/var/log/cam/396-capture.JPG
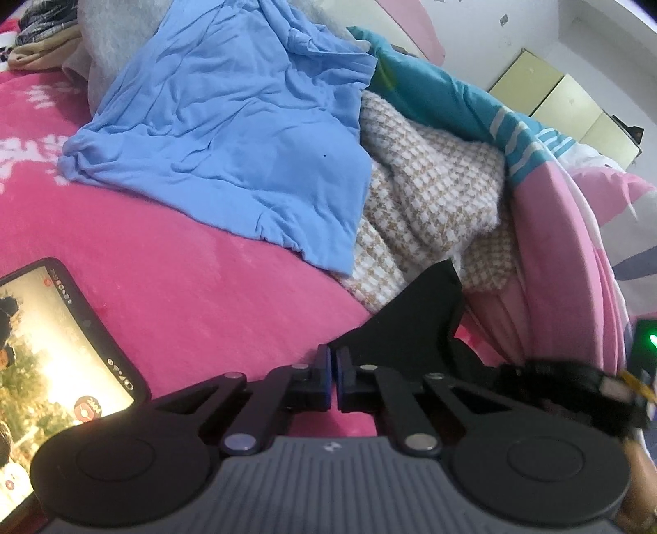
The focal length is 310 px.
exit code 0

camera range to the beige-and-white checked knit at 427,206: 249 mm
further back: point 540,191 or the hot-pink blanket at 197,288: point 540,191
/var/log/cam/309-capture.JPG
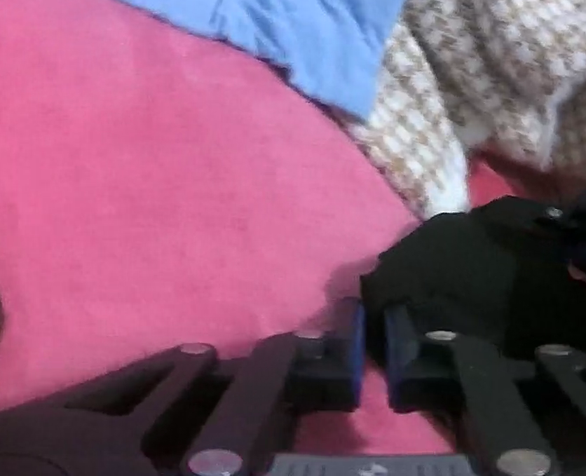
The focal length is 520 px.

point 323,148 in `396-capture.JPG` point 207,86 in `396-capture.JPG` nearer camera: point 207,86 in `396-capture.JPG`
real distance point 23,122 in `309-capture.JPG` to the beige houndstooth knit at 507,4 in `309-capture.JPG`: 214 mm
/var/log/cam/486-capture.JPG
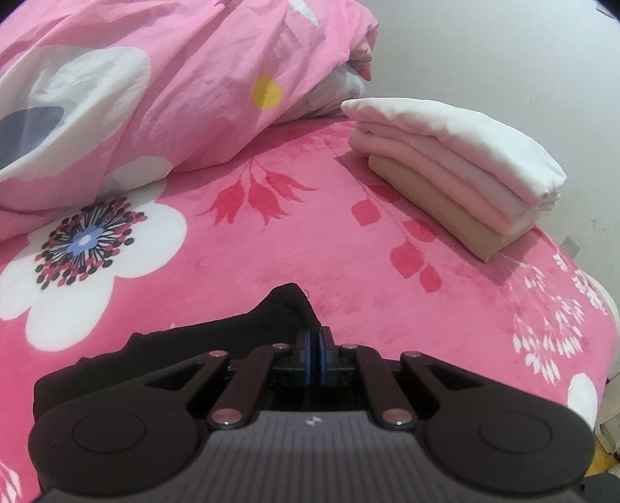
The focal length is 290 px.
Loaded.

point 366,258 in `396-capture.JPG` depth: 258 mm
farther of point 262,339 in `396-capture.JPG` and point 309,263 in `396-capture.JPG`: point 309,263 in `396-capture.JPG`
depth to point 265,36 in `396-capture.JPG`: 214 mm
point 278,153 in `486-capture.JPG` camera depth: 418 mm
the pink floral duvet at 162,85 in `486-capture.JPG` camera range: 223 mm
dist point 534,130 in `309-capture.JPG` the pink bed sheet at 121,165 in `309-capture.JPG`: 220 mm
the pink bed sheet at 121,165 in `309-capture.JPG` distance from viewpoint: 132 mm
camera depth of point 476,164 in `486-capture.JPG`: 258 mm
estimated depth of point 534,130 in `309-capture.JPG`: 258 mm
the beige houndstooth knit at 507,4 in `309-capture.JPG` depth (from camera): 217 mm
